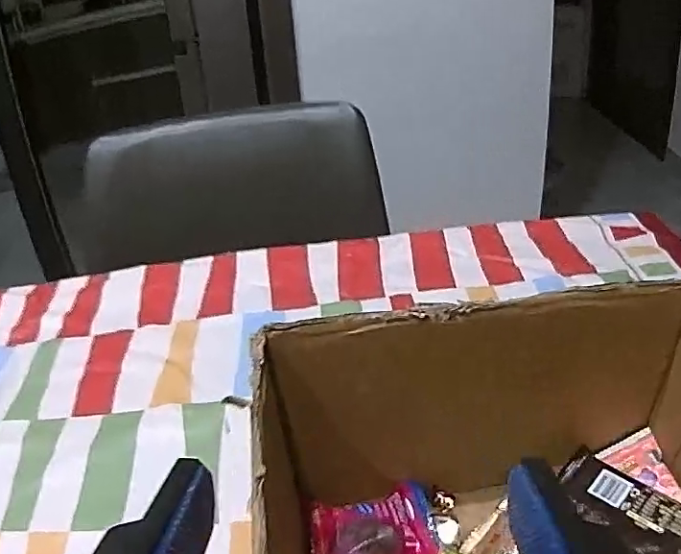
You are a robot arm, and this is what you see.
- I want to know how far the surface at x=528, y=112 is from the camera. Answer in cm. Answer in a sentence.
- Relative to the camera, the surface at x=528, y=112 sits at a depth of 136 cm.
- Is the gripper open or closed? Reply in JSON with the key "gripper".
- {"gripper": "open"}
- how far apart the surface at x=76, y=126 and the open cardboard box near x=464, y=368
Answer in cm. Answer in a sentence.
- Measured point to point, the surface at x=76, y=126 and the open cardboard box near x=464, y=368 are 346 cm apart.
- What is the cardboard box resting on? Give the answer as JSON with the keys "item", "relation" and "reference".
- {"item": "cardboard box", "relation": "on", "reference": "table covered with a striped tablecloth"}
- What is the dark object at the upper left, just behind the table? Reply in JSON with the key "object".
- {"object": "chair"}
